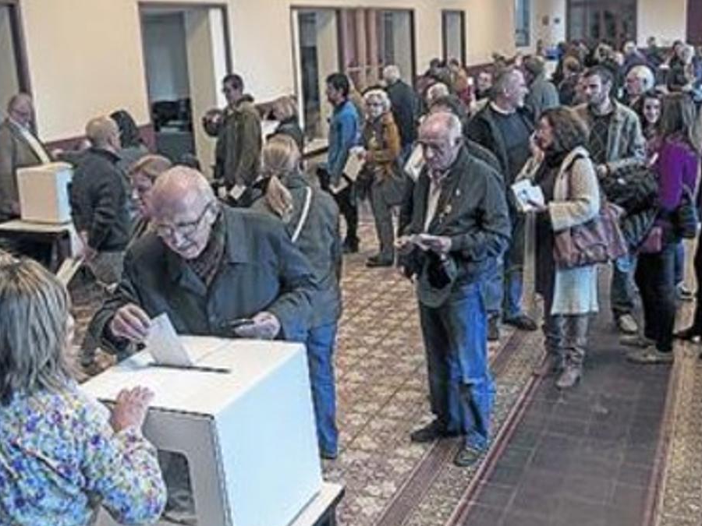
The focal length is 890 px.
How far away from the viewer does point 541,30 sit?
75.5 feet

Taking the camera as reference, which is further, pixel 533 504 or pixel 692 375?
pixel 692 375

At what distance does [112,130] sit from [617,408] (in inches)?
118

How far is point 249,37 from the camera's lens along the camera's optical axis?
9390 mm

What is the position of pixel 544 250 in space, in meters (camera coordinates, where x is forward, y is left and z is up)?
(4.29, -0.93, 0.06)

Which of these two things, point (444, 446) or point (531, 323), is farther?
point (531, 323)

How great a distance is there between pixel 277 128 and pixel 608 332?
276cm

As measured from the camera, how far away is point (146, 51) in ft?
32.4

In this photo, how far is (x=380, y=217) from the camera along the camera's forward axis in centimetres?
670

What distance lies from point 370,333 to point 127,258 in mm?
3001

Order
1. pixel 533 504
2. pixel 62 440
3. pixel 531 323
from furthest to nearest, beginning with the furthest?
1. pixel 531 323
2. pixel 533 504
3. pixel 62 440

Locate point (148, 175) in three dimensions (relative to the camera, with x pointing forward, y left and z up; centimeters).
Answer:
(325, 75, 32)

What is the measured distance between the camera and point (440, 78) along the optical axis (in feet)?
26.4

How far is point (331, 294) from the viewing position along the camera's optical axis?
351cm

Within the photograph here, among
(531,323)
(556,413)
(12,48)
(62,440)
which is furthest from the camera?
(12,48)

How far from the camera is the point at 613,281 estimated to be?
5.07 meters

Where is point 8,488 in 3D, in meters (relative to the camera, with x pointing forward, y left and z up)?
(1.44, 0.56, -0.37)

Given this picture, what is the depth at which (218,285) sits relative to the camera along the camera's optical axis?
230 cm

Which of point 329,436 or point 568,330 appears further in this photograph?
point 568,330

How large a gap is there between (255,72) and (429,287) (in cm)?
661

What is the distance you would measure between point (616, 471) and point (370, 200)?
11.8ft

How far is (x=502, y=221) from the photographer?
3377mm

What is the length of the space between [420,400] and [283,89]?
6581 millimetres
